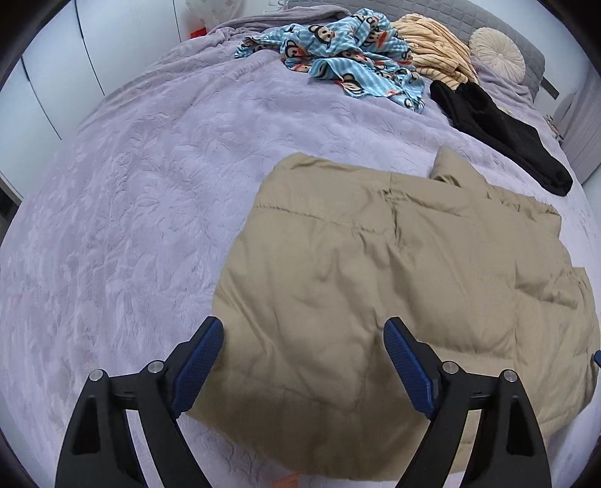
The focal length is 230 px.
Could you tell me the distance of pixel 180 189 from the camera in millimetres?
230

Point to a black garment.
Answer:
(499, 131)

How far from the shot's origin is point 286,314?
129 millimetres

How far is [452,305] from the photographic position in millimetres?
118

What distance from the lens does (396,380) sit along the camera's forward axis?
0.109m

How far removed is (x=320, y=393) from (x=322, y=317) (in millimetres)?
44

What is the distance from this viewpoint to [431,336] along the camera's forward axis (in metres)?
0.117

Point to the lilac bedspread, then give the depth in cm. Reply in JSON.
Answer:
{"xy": [142, 195], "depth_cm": 22.3}

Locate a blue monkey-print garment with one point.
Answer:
(349,56)

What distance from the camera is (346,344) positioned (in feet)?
0.399

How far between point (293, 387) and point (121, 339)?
168 mm

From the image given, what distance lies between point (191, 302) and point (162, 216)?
0.106 m

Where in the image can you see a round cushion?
(495, 52)

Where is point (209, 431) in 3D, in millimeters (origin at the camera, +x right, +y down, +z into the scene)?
(-70, 133, 129)

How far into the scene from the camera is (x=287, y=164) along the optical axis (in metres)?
0.193

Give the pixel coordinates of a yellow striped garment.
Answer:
(435, 56)

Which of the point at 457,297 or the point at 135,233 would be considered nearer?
the point at 457,297

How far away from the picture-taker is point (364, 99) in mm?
316

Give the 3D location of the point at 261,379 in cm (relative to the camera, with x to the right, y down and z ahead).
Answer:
(-2.3, 6.9, 11.7)

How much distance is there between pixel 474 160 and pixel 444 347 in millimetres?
343

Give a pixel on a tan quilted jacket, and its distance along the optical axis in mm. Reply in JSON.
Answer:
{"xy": [394, 270], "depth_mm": 134}

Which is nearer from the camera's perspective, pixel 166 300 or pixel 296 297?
pixel 296 297

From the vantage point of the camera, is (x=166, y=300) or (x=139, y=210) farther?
(x=139, y=210)
